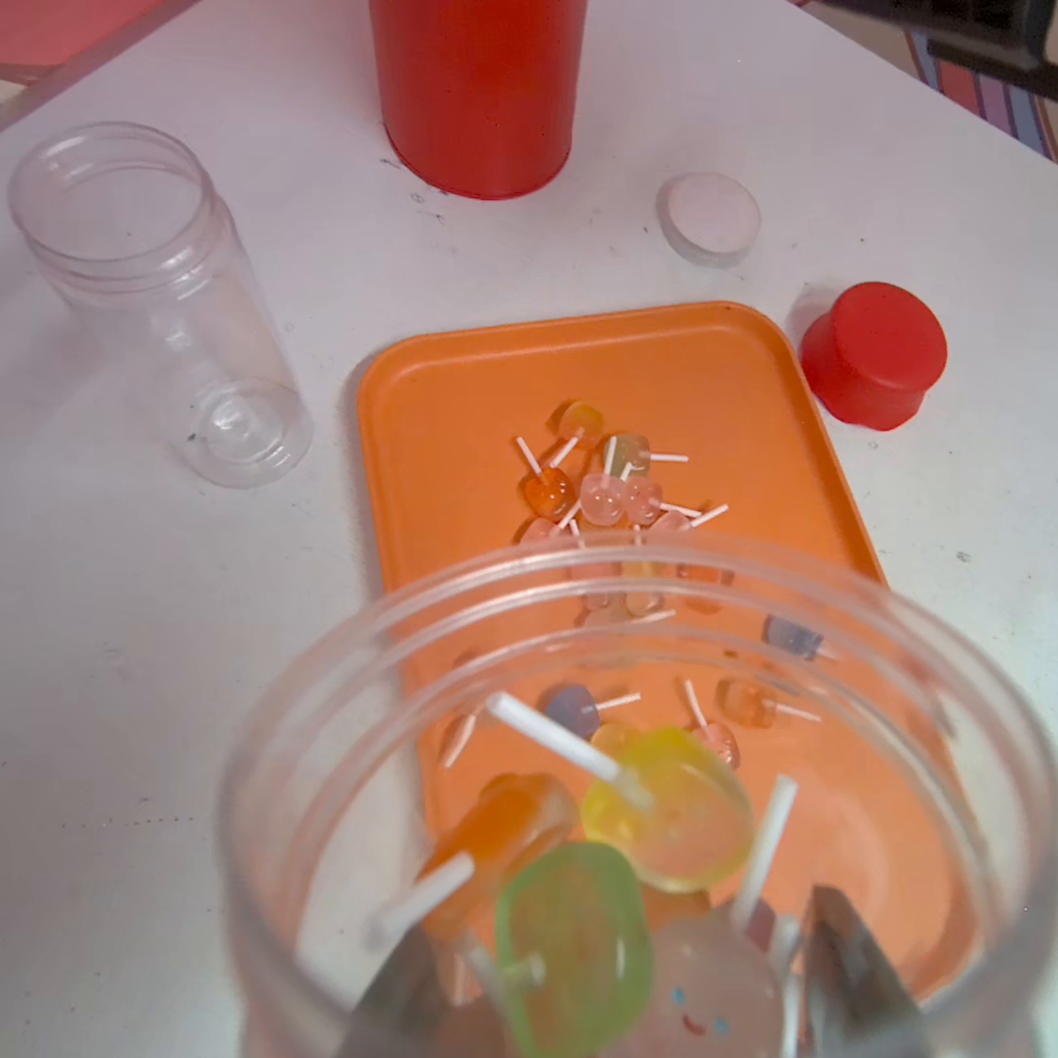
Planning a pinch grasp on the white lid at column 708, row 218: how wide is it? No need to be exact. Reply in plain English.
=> 6 cm
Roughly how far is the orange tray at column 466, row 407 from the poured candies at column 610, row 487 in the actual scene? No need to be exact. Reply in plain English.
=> I'd say 8 cm.
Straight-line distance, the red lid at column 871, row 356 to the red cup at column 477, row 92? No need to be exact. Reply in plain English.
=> roughly 23 cm
